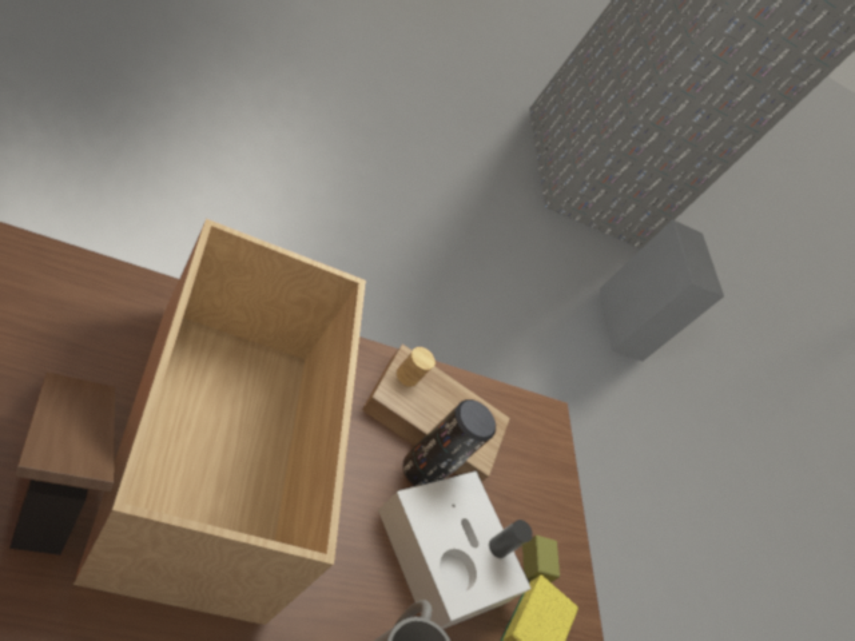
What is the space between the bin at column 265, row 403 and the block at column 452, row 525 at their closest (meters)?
0.109
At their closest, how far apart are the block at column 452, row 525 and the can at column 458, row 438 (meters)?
0.006
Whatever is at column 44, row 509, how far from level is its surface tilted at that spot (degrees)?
90
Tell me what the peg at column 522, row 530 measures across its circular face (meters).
0.026
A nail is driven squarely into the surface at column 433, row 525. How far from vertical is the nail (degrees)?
0
